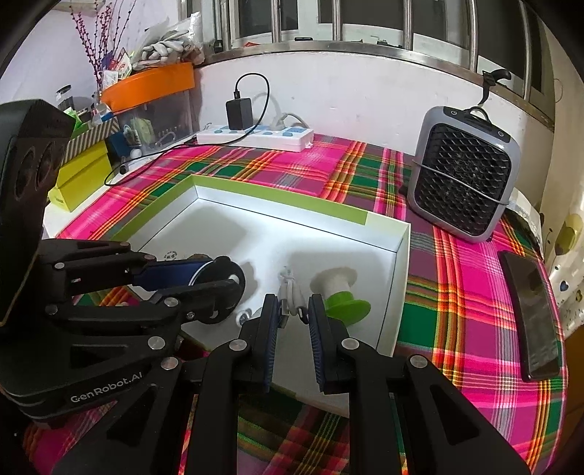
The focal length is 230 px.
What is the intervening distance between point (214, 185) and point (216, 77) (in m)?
0.419

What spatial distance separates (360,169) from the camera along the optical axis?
31.4 centimetres

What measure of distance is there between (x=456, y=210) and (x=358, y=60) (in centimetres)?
33.7

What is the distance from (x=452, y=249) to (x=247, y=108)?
0.425 m

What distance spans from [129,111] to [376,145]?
0.560 meters

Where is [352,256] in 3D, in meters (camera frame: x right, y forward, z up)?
(0.052, 0.185, -0.010)

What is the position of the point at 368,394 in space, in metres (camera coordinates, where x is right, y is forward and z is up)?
(0.022, 0.051, -0.043)

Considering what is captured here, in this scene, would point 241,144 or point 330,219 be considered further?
point 241,144

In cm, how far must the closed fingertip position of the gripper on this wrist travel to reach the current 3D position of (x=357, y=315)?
4.0

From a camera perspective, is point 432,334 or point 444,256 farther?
point 444,256

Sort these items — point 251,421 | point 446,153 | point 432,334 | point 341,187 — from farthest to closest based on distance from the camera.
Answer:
point 341,187 > point 446,153 > point 432,334 > point 251,421

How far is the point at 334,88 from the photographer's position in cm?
36.2

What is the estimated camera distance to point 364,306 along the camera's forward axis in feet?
0.414

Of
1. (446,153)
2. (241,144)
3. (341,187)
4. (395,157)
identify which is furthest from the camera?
(241,144)

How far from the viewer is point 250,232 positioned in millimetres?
210

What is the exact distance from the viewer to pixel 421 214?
221 millimetres

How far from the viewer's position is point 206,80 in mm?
437

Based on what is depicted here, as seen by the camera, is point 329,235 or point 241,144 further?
point 241,144

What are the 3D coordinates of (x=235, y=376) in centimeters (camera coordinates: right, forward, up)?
(-1.9, 6.5, -4.4)

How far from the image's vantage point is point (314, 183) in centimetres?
28.1

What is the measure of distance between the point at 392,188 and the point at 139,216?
0.998 ft

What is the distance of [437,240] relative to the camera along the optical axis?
20.0 centimetres

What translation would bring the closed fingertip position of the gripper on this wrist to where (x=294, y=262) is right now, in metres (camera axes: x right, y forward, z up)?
(0.001, 0.054, 0.022)

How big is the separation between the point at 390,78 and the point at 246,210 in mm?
365

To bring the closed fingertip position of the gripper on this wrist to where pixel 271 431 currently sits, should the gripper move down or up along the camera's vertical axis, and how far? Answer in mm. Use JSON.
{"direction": "down", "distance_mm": 68}

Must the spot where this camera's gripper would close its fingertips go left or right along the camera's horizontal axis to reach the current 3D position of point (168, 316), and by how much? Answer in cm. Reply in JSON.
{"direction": "left", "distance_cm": 5.4}

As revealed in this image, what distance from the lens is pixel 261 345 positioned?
7.9 cm
